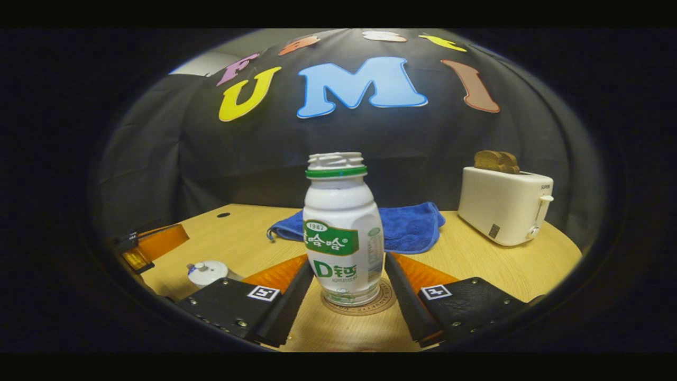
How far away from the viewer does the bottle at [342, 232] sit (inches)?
I'd estimate 3.9 inches.
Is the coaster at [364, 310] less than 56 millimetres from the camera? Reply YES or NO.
NO
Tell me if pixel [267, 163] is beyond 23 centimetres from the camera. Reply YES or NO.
YES
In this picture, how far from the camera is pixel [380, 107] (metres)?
The camera is 0.325 metres from pixel [380, 107].
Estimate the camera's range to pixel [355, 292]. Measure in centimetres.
I'd say 12.1 centimetres.
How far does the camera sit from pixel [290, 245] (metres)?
That's 0.307 metres.
